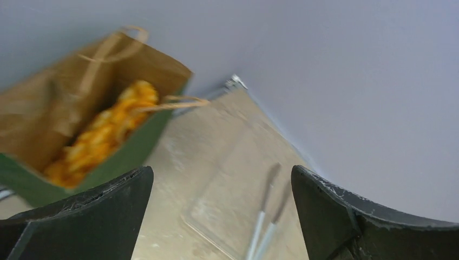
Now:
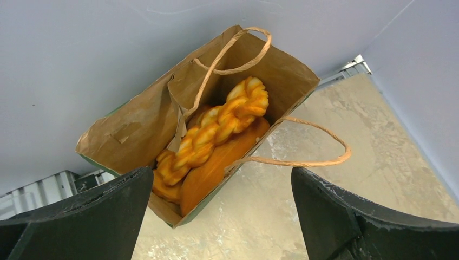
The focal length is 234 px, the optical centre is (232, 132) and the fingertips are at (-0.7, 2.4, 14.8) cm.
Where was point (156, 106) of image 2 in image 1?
[41, 100]
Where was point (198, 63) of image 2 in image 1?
[84, 57]
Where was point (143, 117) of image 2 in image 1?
[26, 109]
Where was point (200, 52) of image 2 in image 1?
[85, 50]
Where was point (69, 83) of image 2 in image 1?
out of view
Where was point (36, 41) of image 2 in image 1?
out of view
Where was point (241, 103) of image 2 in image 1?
[133, 102]
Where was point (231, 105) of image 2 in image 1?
[123, 105]
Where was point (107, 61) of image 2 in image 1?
out of view
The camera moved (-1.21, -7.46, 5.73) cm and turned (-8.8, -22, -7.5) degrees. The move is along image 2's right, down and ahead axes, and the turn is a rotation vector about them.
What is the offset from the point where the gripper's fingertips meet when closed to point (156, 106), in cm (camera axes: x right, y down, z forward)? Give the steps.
Same point in image 1: (41, 100)
Lens distortion: small
Corrected for the turn = (41, 100) rotated by (8.8, 22, 7.5) degrees = (162, 56)
Disparity in y = 56 - 106 = -50 px
Pixels from centre = 56 - 132 = -76 px
Depth = (focal length · move down - pixels from centre · move ahead) / disparity = (234 · (-7.46) - (-76) · 5.73) / (-50) = (-1745.64 - (-435.48)) / (-50) = -1310.16 / (-50) = 26.2 cm
Right of the camera = (x - centre x) · depth / focal length = (156 - 232) · 26.2 / 234 = -8.5 cm
Down from the camera = (y - centre y) · depth / focal length = (106 - 132) · 26.2 / 234 = -2.9 cm
Offset = (right, down, depth) - fingertips = (-8.5, -2.9, 26.2) - (-0.7, 2.4, 14.8) = (-7.8, -5.3, 11.4) cm
Between the fingers? no
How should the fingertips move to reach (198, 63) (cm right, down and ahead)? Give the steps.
Same point in image 1: (84, 57)
Lens distortion: small
Corrected for the turn = (84, 57) rotated by (8.8, 22, 7.5) degrees = (196, 17)
Disparity in y = 17 - 63 = -46 px
Pixels from centre = 17 - 132 = -115 px
Depth = (focal length · move down - pixels from centre · move ahead) / disparity = (234 · (-7.46) - (-115) · 5.73) / (-46) = (-1745.64 - (-658.95)) / (-46) = -1086.69 / (-46) = 23.6 cm
Right of the camera = (x - centre x) · depth / focal length = (198 - 232) · 23.6 / 234 = -3.4 cm
Down from the camera = (y - centre y) · depth / focal length = (63 - 132) · 23.6 / 234 = -7.0 cm
Offset = (right, down, depth) - fingertips = (-3.4, -7.0, 23.6) - (-0.7, 2.4, 14.8) = (-2.7, -9.4, 8.8) cm
Between the fingers? no
